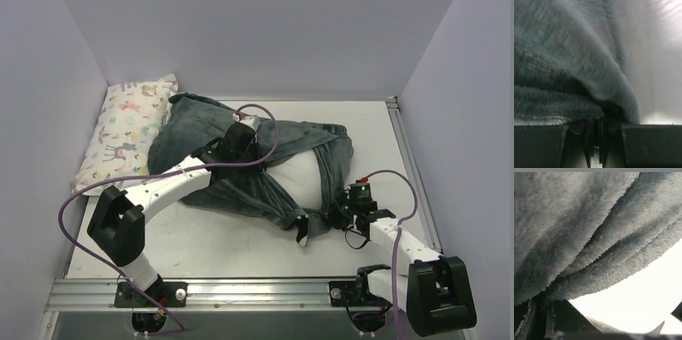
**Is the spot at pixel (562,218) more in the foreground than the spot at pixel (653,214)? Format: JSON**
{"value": true}

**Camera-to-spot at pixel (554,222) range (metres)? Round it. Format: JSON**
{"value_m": 0.09}

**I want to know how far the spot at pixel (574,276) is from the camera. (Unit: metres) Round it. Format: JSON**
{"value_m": 0.11}

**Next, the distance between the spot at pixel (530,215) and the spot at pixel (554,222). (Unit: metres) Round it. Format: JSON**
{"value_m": 0.01}

